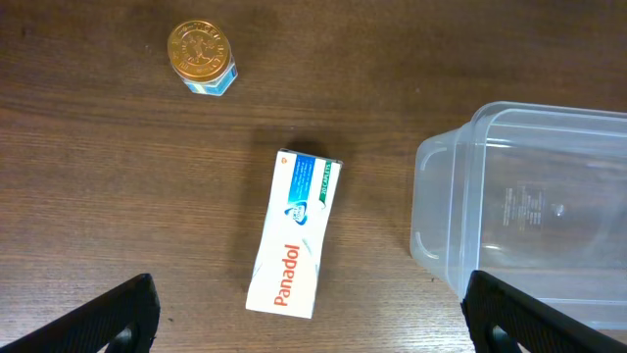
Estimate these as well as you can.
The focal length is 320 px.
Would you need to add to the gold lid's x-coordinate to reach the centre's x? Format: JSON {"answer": "yes"}
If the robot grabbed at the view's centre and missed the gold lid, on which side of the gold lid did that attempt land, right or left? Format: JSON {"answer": "right"}
